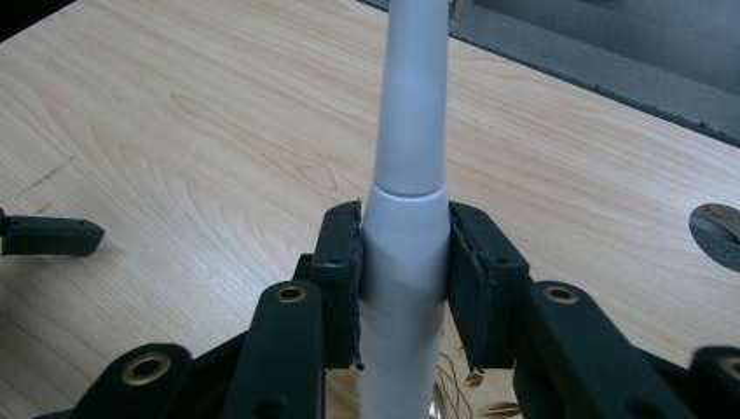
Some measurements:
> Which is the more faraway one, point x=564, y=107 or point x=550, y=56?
Point x=550, y=56
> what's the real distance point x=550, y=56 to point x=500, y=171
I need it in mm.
About 1199 mm
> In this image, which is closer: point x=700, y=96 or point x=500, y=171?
Point x=500, y=171
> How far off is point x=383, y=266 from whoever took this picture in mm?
About 88 mm
